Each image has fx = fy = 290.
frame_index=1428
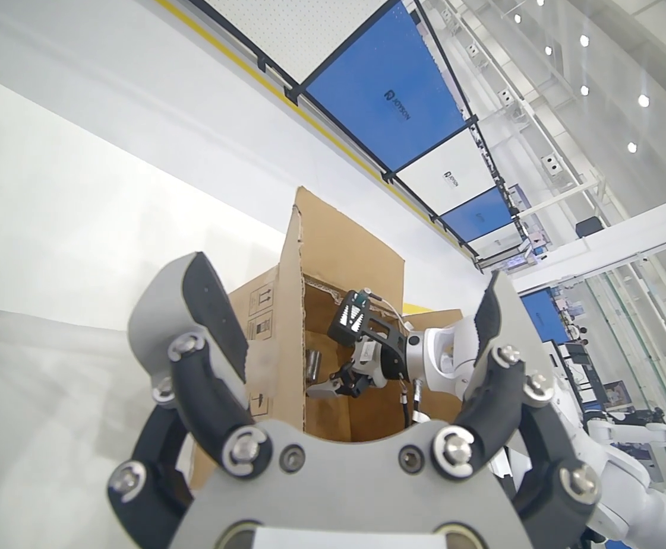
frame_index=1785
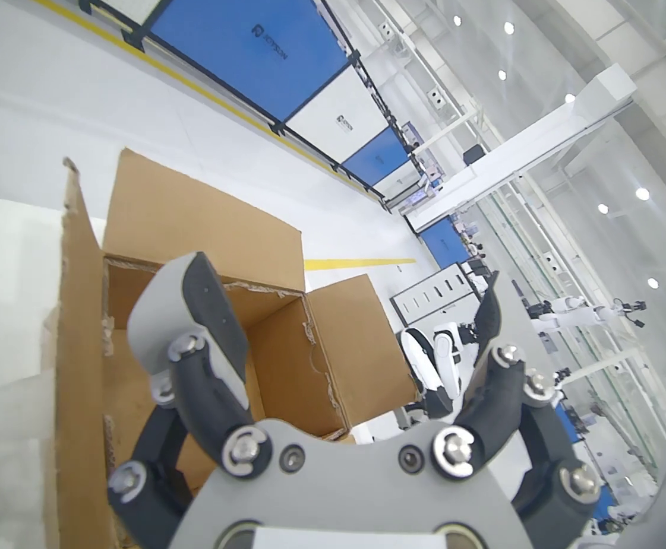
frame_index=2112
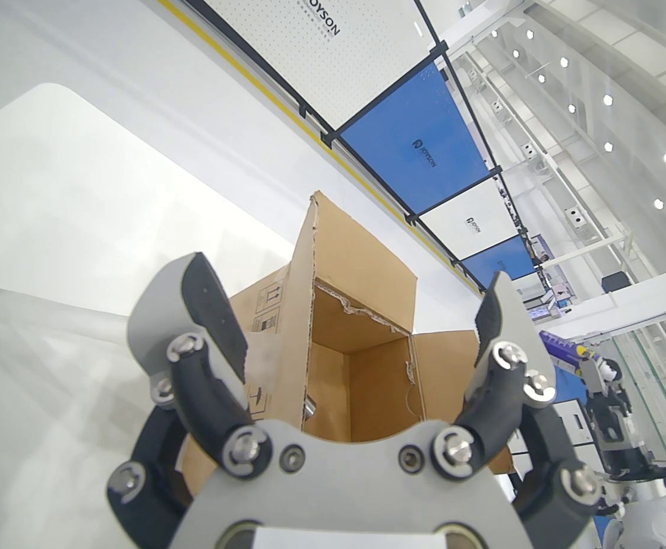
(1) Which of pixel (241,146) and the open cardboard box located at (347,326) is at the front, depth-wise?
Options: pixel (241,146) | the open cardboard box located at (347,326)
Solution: the open cardboard box located at (347,326)
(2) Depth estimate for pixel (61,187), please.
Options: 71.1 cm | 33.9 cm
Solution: 33.9 cm
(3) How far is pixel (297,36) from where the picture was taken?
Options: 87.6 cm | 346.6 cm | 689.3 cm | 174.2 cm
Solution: 174.2 cm
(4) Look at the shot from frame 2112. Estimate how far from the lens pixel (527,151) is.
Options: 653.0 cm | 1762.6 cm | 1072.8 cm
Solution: 653.0 cm
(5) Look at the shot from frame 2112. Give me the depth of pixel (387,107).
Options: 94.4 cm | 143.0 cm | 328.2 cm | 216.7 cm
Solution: 216.7 cm
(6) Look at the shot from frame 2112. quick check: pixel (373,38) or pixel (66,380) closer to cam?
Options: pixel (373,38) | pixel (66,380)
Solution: pixel (66,380)
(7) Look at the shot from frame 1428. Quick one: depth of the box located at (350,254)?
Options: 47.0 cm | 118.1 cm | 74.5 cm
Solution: 47.0 cm
